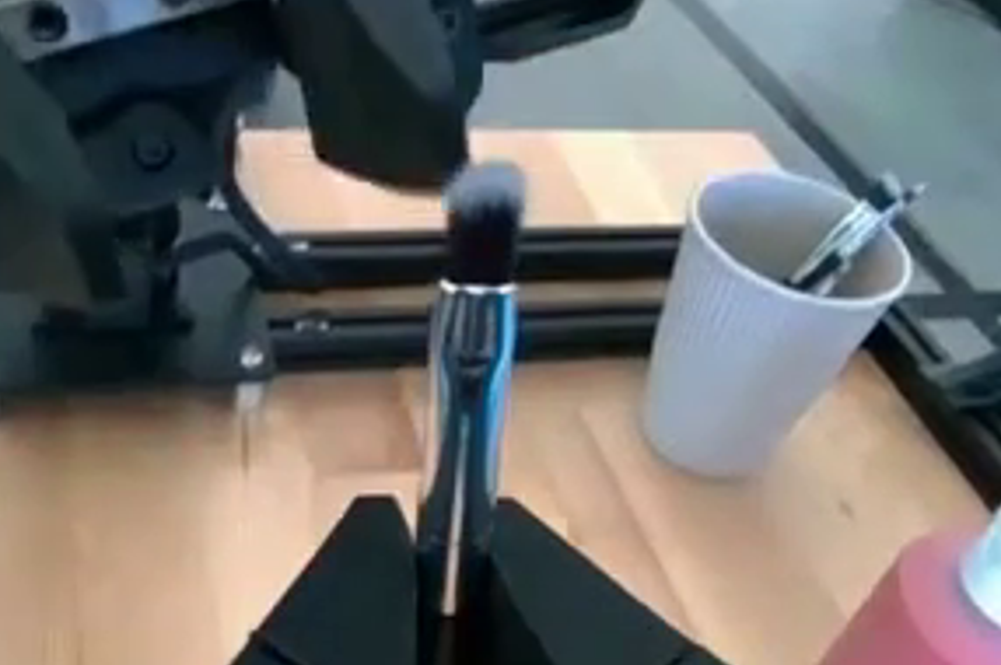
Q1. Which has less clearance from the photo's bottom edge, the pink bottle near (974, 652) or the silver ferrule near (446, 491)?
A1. the pink bottle

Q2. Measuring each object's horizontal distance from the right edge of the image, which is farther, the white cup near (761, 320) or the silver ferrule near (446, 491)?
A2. the silver ferrule

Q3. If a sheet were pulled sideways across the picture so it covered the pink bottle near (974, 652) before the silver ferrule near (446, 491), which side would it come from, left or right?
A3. right

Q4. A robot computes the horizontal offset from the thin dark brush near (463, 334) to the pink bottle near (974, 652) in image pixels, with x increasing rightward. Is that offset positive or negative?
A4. positive

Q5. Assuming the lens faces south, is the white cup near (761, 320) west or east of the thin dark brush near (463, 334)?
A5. west

